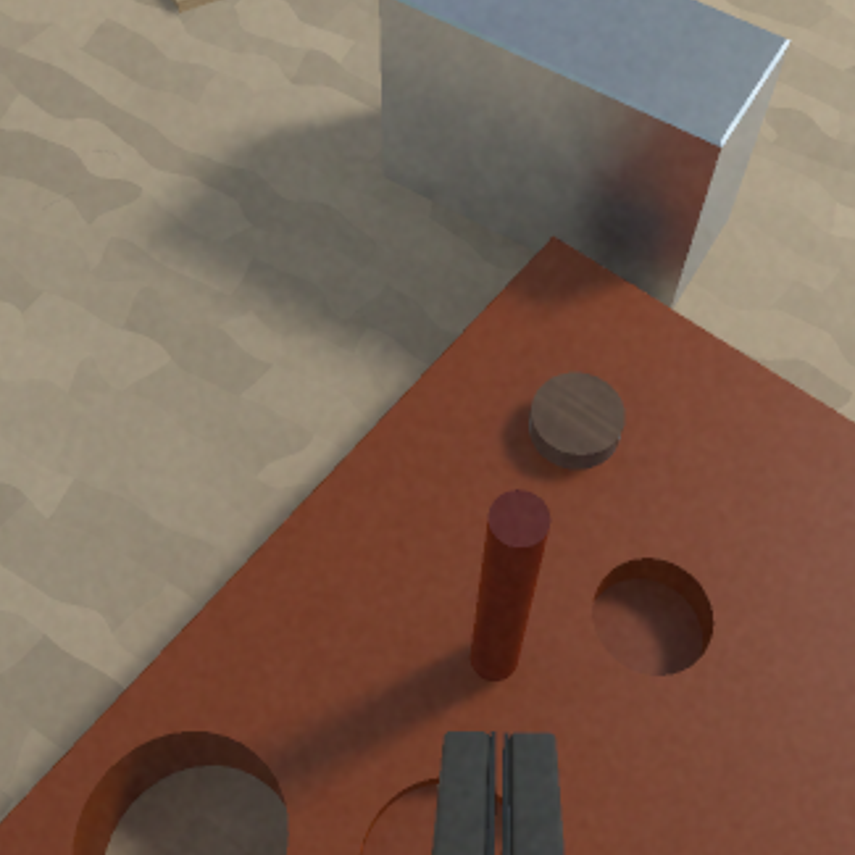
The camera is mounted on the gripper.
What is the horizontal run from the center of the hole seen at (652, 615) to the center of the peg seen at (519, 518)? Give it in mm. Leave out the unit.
31
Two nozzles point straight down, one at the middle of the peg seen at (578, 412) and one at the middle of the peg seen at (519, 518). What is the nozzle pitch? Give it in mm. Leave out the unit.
51
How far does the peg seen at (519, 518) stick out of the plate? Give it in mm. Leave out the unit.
61
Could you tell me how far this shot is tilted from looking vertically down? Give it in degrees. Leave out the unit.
29
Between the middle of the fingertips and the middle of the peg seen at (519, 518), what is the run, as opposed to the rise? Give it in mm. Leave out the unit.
43
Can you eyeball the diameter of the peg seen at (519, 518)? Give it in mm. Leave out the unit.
9
